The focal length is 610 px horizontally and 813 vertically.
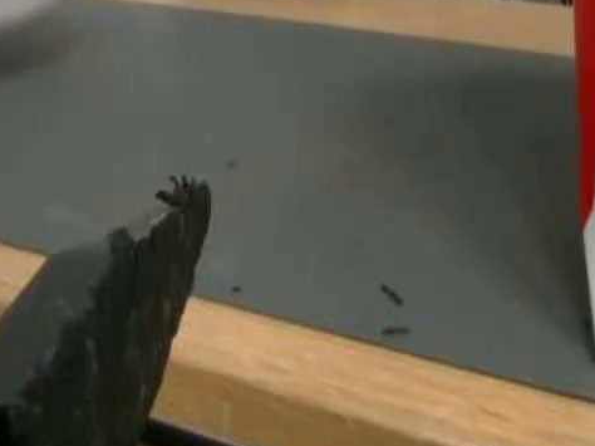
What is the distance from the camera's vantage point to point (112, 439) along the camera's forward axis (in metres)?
0.103

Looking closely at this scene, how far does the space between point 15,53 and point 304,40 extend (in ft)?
0.858

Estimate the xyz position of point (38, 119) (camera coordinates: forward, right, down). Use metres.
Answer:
(0.471, -0.180, -0.055)

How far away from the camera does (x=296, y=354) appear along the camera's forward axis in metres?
0.244

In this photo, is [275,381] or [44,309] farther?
[275,381]

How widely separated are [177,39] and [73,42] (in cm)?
10.1

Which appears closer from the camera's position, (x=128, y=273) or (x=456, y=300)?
(x=128, y=273)

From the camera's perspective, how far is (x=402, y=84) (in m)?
0.488

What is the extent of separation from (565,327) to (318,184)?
0.162 m

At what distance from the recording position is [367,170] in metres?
0.367

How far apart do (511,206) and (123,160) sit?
238 millimetres

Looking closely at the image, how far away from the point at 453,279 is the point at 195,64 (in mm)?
343

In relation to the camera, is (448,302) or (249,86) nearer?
(448,302)

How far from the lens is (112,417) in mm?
103

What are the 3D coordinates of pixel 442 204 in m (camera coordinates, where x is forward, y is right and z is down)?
(0.327, 0.080, -0.008)

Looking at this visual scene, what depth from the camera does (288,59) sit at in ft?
1.804

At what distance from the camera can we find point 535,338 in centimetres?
23.4

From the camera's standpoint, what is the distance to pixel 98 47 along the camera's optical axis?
60.9 cm

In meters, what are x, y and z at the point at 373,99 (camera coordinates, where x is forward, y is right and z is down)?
(0.463, 0.059, -0.071)

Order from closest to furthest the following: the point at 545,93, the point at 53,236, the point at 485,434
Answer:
the point at 485,434 < the point at 53,236 < the point at 545,93

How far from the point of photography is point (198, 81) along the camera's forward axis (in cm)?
51.2

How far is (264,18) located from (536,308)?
1.604ft

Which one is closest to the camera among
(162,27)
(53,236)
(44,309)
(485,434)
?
(44,309)
